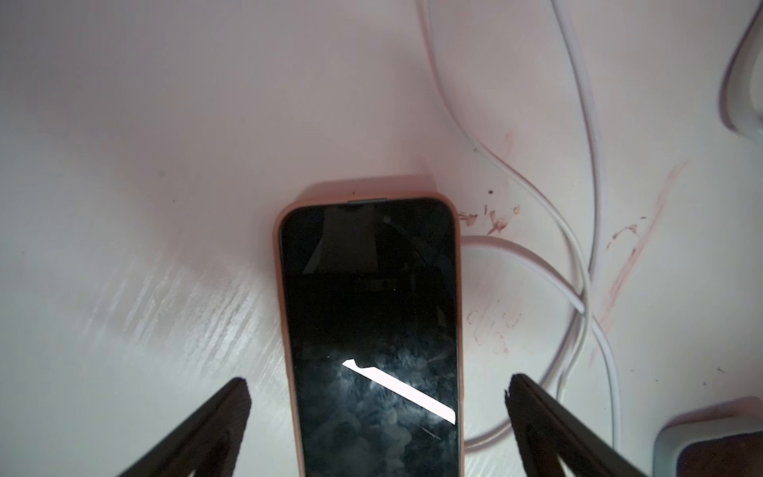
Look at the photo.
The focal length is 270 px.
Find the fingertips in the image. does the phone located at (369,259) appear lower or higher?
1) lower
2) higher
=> 2) higher
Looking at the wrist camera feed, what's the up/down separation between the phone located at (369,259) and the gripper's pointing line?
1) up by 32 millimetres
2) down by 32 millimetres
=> 1) up by 32 millimetres
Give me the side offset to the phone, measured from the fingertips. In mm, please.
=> left by 4 millimetres
